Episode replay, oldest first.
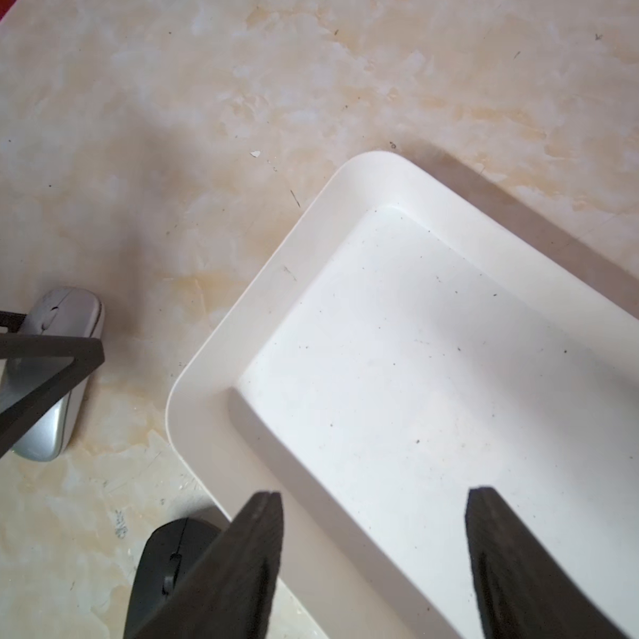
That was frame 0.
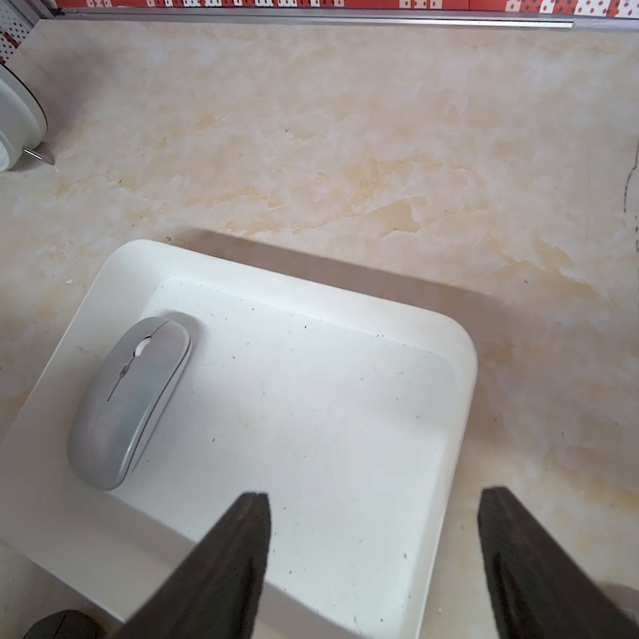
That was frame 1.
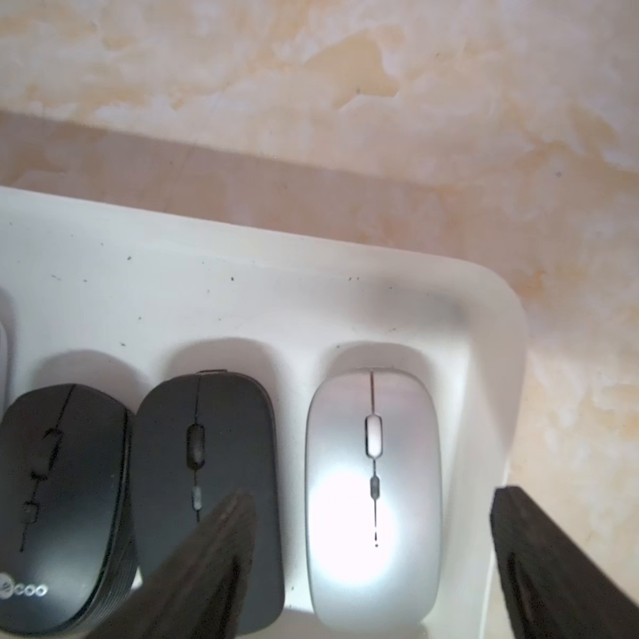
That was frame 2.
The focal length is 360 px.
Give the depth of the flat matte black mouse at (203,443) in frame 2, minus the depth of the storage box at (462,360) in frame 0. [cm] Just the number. -6.1
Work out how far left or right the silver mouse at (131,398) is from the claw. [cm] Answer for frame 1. 15.8 to the left
